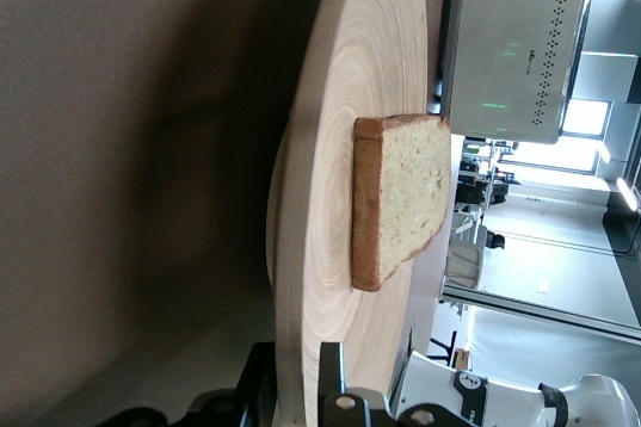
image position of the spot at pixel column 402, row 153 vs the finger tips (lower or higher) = higher
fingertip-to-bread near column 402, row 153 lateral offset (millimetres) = right 55
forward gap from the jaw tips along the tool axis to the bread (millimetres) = 120
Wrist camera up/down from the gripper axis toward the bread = up
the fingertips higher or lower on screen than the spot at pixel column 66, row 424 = higher
